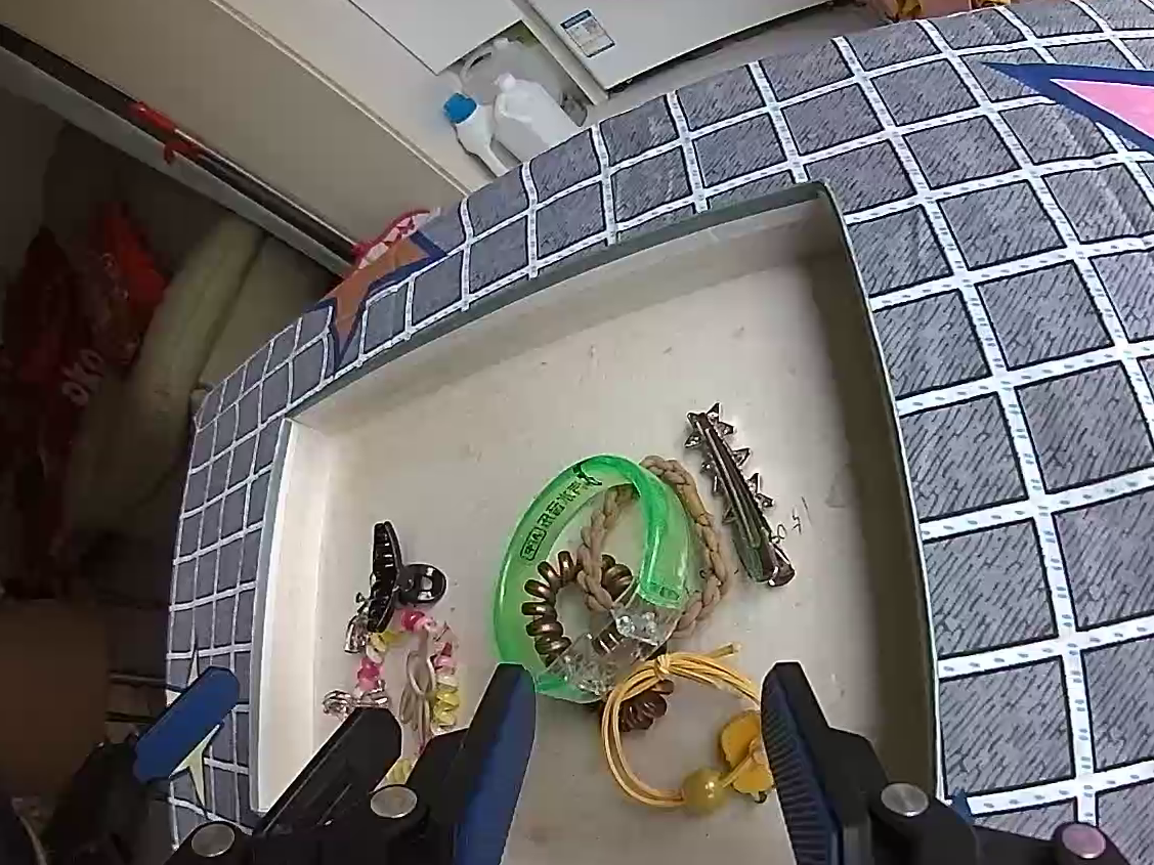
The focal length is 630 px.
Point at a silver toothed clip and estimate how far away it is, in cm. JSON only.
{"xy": [743, 496], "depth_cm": 18.6}
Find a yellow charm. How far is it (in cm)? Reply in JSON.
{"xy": [743, 732], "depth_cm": 17.1}
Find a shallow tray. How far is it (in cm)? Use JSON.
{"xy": [743, 312], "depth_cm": 21.3}
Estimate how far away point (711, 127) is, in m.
0.245
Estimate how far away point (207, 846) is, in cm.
6.2
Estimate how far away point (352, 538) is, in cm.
29.2
